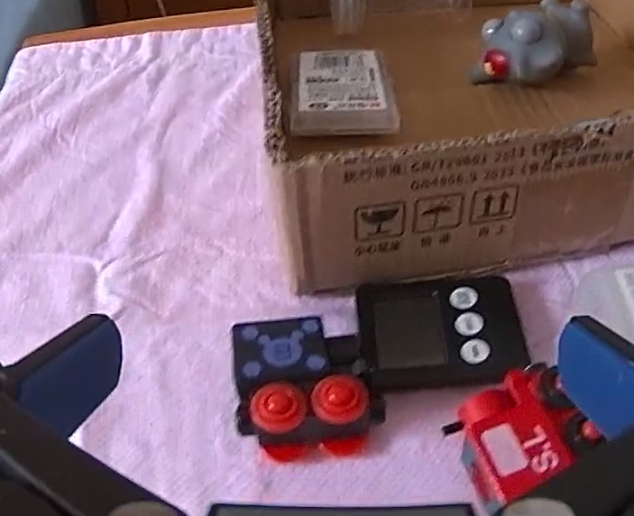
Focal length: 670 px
* **the black timer at (435, 332) camera distance:** 0.273 m
* **point (498, 370) range from camera:** 0.258 m
* **the open cardboard box at (438, 206) observed depth:** 0.264 m
* **the pink cloth at (131, 188) depth from viewpoint:** 0.351 m
